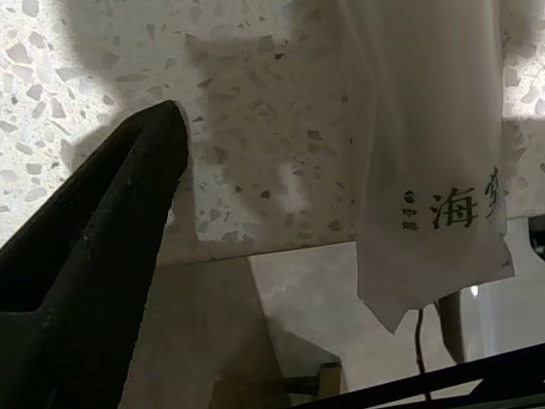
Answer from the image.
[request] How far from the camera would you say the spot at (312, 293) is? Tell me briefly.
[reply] Looks like 51.6 inches.
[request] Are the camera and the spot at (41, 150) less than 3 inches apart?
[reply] no
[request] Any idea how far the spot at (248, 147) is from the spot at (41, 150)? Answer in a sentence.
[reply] I'd say 1.7 inches.
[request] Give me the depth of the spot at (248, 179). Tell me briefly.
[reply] Roughly 5.4 inches from the viewpoint.
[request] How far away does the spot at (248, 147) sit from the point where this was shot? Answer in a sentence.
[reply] It's 5.3 inches away.
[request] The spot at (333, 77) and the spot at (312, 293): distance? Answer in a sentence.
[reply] It comes to 47.6 inches.
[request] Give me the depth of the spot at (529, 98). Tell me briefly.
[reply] About 4.7 inches from the camera.
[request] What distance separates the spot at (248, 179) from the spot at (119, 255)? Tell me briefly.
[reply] About 1.6 inches apart.
